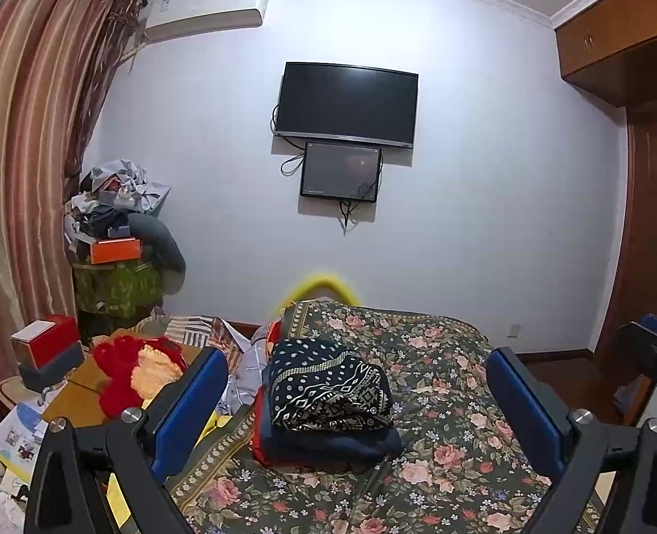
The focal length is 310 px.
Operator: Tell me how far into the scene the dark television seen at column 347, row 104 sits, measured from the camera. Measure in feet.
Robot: It's 4.7 ft away.
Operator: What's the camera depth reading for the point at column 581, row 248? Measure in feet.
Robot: 5.3 ft, roughly.
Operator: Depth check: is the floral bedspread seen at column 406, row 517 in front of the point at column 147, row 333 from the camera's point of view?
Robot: Yes.
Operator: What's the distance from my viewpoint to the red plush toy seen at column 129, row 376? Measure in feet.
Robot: Approximately 1.8 ft.
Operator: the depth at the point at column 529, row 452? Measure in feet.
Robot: Its depth is about 0.2 ft.
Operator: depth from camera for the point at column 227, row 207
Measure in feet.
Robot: Approximately 5.4 ft.
